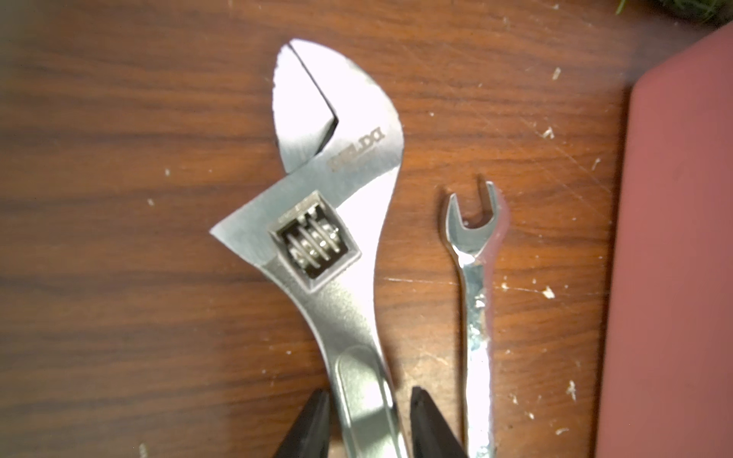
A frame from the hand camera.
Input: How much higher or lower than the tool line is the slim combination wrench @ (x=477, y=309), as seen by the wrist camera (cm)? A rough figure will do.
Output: up 2 cm
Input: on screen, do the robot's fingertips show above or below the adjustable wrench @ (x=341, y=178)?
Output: below
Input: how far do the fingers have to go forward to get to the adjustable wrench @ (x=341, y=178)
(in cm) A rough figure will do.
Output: 2 cm
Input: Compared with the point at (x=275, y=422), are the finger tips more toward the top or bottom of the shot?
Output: top
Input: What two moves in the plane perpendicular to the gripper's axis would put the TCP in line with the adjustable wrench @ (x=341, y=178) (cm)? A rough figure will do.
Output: left 1 cm, up 7 cm
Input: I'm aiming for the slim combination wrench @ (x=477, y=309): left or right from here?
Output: right
